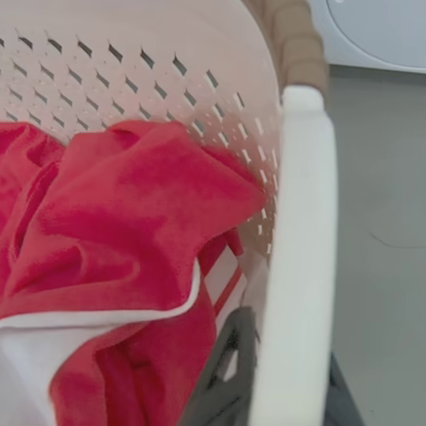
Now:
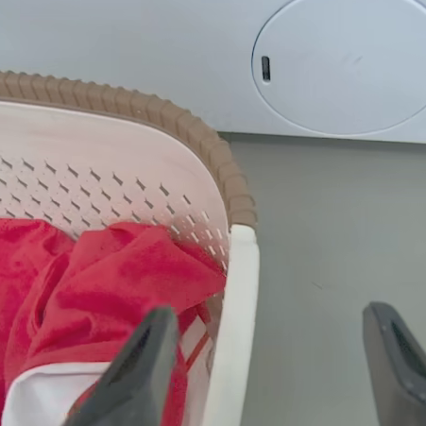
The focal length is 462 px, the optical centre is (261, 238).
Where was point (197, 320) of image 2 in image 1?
[227, 252]
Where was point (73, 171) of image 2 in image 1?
[56, 45]
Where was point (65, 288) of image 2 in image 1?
[49, 206]
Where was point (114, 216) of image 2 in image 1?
[118, 112]
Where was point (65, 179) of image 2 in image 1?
[48, 59]
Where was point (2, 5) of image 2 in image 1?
out of view
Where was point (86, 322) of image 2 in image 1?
[74, 254]
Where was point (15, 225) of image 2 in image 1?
out of view
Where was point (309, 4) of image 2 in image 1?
out of view
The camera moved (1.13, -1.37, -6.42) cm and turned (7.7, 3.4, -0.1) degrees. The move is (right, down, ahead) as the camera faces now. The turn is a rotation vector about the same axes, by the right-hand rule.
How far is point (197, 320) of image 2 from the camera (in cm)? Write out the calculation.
Match in image 1: (227, 252)
Lens distortion: small
Without the rotation = (227, 252) rotated by (-7.7, -3.4, 0.1) degrees = (199, 315)
Shift in y = 315 - 320 = -5 px, too small to triangulate
Estimated depth ≈ 24.5 cm
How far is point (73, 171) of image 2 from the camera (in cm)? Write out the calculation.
Match in image 1: (56, 45)
Lens distortion: small
Without the rotation = (56, 45) rotated by (-7.7, -3.4, 0.1) degrees = (33, 110)
Shift in y = 110 - 171 = -61 px
Pixels from centre = 110 - 238 = -128 px
Depth = (focal length * move down - pixels from centre * move ahead) / shift = (462 * (-1.37) - (-128) * (-6.42)) / (-61) = (-632.94 - 821.76) / (-61) = -1454.7 / (-61) = 23.8 cm
